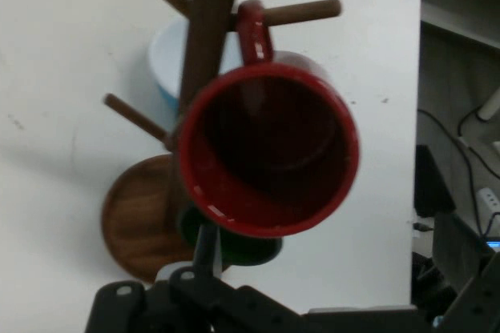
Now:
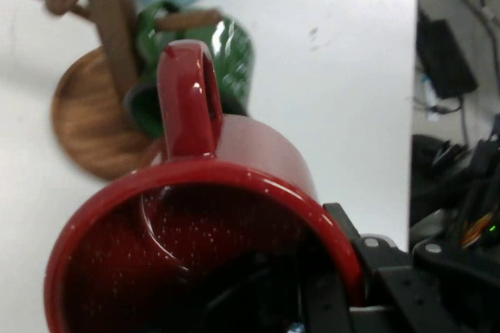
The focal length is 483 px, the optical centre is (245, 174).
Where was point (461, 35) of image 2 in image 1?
[439, 161]
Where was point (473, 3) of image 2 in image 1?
[451, 133]
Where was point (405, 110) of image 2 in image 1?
[404, 233]
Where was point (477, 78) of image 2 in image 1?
[454, 200]
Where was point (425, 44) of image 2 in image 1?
hidden
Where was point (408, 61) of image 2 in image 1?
[406, 190]
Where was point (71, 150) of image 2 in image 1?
[118, 247]
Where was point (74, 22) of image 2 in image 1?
[126, 135]
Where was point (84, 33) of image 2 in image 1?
[134, 145]
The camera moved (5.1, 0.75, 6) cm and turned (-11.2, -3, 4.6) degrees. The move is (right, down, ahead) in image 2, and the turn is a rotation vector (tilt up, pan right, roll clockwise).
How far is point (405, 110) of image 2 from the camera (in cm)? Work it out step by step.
In image 1: (404, 233)
Lens distortion: small
With the camera's turn undone = (404, 233) rotated by (11.2, 3, -4.6) degrees = (433, 124)
Disparity in x = 433 - 405 = 28 px
Pixels from centre = 433 - 245 = 188 px
Depth = (focal length * move right - pixels from centre * move ahead) / disparity = (483 * 5.1 - 188 * 6) / 28 = (2463.3 - 1128) / 28 = 1335.3 / 28 = 47.7 cm
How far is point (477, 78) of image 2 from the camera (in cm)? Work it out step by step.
In image 1: (454, 200)
Lens distortion: small
With the camera's turn undone = (454, 200) rotated by (11.2, 3, -4.6) degrees = (485, 86)
Disparity in x = 485 - 477 = 8 px, too small to triangulate
Depth by eye: about 117.8 cm
